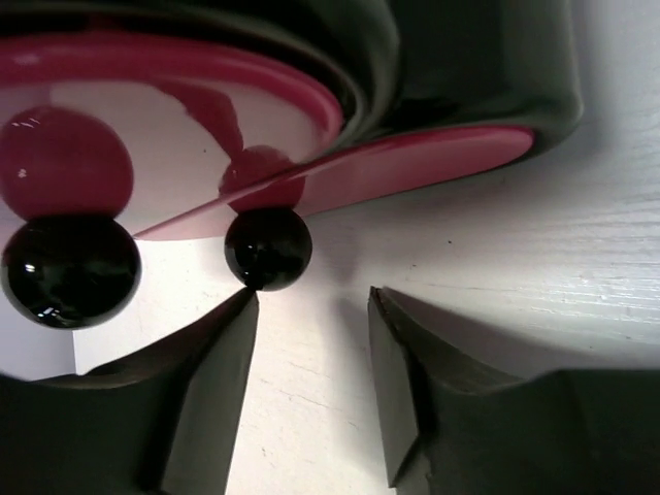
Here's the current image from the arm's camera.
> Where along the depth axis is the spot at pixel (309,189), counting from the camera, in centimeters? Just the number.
10.9
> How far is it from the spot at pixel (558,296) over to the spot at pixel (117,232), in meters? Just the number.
0.112
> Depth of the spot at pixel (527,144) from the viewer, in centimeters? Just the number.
8.3
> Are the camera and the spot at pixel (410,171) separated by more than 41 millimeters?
Yes.
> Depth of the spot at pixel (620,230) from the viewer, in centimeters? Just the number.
9.2
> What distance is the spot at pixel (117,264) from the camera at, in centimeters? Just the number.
9.7
